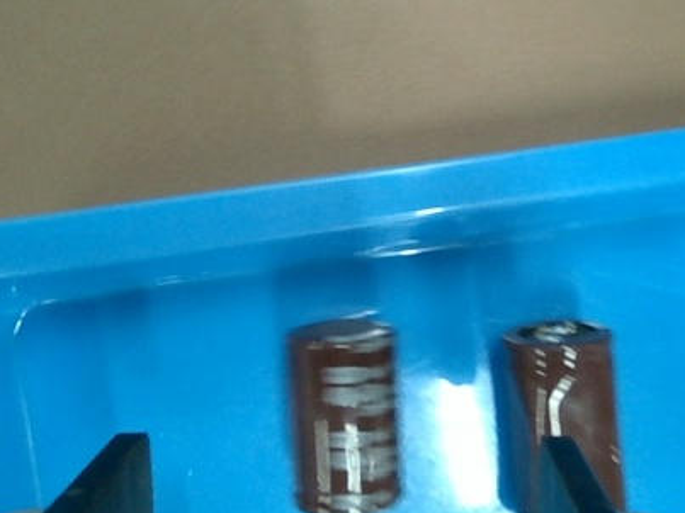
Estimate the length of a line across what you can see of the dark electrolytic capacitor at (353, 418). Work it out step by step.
Physical size ≈ 2.5 cm
Edges: (295, 421), (394, 417)
Size in the image = √((394 − 295)² + (421 − 417)²) = 99 px
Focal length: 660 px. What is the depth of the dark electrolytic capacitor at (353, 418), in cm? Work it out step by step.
Distance = focal length × physical size ÷ size in the image = 660 × 2.5 ÷ 99 = 16.7 cm
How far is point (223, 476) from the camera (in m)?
0.190
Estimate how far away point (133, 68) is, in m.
0.185
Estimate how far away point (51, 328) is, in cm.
18.3
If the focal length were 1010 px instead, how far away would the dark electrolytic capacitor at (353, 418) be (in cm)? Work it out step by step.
Distance = focal length × physical size ÷ size in the image = 1010 × 2.5 ÷ 99 = 25.5 cm
